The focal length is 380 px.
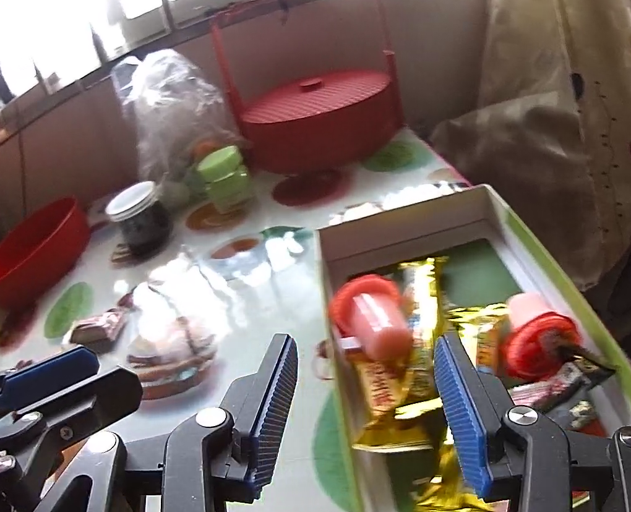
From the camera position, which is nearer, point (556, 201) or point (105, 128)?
point (556, 201)

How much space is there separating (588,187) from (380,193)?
1.127 ft

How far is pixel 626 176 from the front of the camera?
0.422m

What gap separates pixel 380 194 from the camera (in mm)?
378

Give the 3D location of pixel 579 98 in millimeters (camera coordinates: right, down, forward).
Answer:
(381, -233, 423)

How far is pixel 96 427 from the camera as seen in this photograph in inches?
4.35

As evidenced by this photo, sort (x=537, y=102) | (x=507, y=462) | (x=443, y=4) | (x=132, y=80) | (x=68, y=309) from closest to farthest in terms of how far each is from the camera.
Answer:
(x=507, y=462) → (x=68, y=309) → (x=132, y=80) → (x=537, y=102) → (x=443, y=4)

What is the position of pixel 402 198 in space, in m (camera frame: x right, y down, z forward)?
(0.084, -0.057, 0.362)

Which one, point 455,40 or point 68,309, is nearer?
point 68,309

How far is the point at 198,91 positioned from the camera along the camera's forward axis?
45.9 cm

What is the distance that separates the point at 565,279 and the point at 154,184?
425 mm

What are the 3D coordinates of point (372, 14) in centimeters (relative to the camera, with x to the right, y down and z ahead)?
(8.7, -41.4, 55.3)

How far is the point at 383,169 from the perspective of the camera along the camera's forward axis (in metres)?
0.419

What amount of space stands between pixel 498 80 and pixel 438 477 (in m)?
0.659

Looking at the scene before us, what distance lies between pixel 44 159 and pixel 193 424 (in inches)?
29.53

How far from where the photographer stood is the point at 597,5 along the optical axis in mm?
350

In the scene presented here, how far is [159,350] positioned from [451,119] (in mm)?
615

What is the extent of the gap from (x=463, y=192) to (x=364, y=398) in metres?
0.182

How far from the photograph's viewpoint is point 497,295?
0.782 feet

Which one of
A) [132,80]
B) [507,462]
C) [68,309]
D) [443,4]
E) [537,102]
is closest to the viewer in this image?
[507,462]

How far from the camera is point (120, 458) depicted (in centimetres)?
6.8

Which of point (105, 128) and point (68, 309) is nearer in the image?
point (68, 309)

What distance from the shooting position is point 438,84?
633mm
